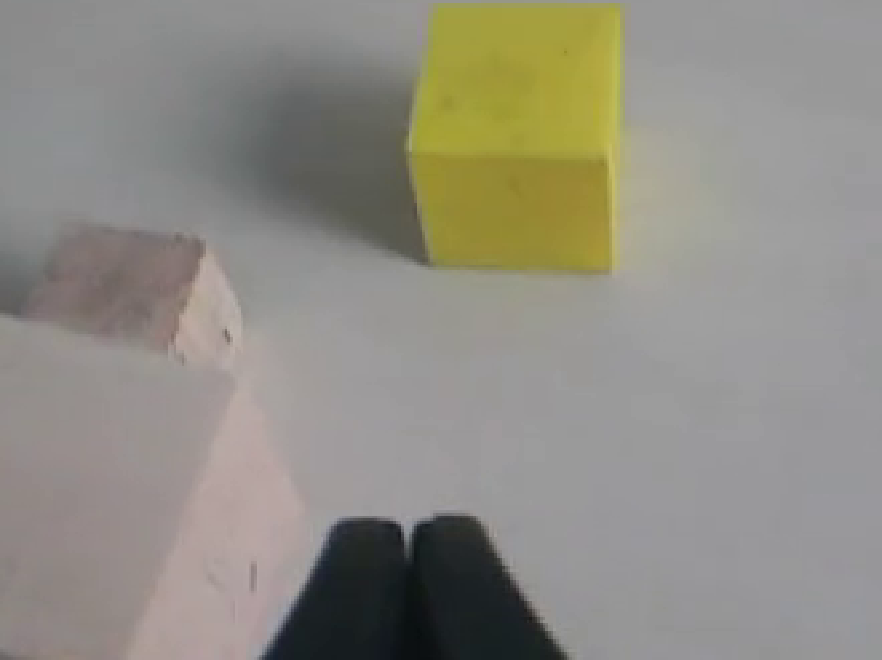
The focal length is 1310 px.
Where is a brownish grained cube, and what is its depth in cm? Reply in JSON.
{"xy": [134, 295], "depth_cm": 38.9}
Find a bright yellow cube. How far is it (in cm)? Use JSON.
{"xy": [522, 134], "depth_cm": 38.7}
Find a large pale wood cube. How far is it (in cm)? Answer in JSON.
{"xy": [54, 511], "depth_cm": 31.8}
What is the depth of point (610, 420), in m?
0.399
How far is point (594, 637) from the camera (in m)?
0.363
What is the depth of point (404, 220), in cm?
45.3
